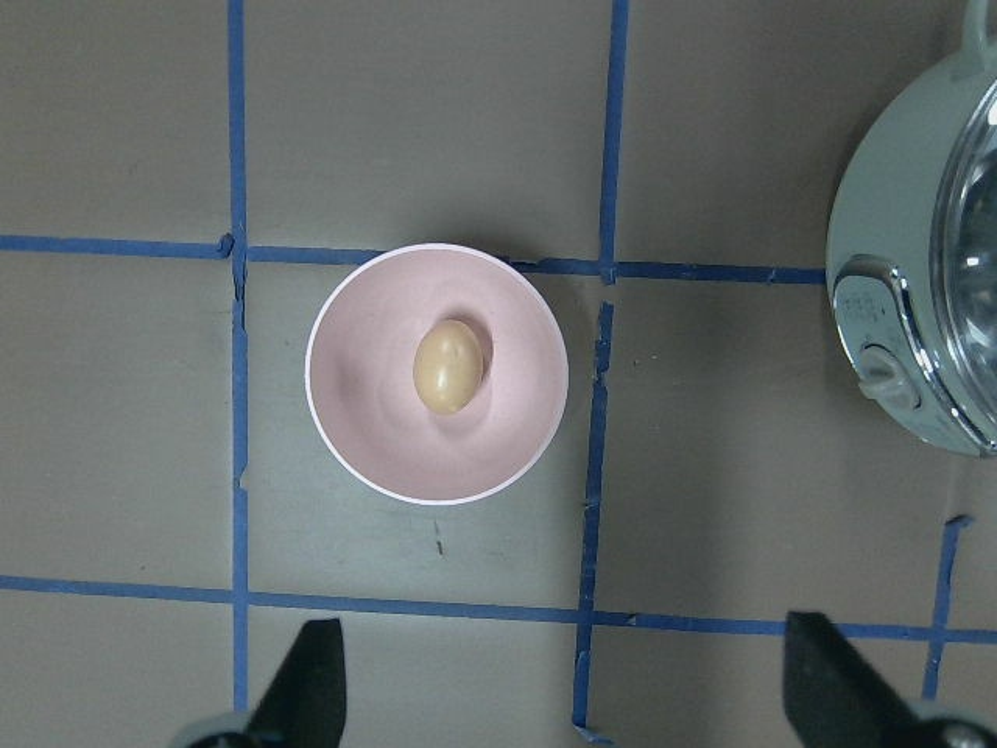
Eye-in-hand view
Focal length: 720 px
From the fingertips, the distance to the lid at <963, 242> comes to 280 mm.
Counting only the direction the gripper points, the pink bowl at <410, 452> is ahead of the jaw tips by 295 mm.
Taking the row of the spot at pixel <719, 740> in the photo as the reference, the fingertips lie above it.
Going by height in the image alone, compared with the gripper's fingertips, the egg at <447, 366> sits higher.
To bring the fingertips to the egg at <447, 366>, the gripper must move 46 mm to the left, 34 mm up and 281 mm forward.
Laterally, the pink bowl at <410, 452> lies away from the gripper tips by 71 mm to the left.
